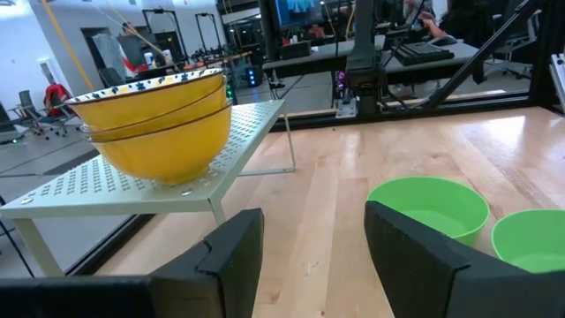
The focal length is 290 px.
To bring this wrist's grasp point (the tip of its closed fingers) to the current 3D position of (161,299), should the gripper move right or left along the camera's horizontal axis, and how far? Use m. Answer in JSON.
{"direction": "left", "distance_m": 0.026}

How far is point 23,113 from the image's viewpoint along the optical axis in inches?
151.86

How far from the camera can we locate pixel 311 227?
382 millimetres

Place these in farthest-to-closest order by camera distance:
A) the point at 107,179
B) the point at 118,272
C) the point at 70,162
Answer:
1. the point at 70,162
2. the point at 118,272
3. the point at 107,179

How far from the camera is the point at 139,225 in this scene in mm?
458

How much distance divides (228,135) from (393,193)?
222 millimetres

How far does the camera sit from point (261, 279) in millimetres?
314

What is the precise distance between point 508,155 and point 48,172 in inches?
169.36

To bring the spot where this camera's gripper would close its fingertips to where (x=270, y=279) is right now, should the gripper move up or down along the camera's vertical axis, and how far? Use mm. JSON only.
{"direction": "down", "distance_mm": 110}

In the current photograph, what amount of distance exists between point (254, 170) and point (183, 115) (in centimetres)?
39.1

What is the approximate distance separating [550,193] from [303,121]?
1.737 feet

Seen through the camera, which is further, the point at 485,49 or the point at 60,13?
the point at 60,13

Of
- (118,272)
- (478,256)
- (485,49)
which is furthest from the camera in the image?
(485,49)

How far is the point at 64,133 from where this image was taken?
456.7 centimetres

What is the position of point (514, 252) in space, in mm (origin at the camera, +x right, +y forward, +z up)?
(215, 265, -85)

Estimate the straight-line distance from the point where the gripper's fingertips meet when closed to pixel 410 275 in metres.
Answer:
0.043

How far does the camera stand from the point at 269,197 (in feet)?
1.553

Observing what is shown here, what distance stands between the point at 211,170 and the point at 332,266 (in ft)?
0.549

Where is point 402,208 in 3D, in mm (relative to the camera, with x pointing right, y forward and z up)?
(149, 362, -60)

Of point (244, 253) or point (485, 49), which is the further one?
point (485, 49)

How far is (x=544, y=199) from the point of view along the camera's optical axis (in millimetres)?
346

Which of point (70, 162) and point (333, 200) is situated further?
point (70, 162)

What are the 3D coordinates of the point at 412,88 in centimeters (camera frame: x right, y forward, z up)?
(45.5, 101.3, 26.0)

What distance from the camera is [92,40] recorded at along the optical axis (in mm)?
3624

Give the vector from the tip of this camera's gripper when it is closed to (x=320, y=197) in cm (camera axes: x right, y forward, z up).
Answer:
(4.6, 33.5, -3.6)

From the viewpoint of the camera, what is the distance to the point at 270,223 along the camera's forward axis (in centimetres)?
40.7

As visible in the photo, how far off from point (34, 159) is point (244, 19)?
3.521 metres
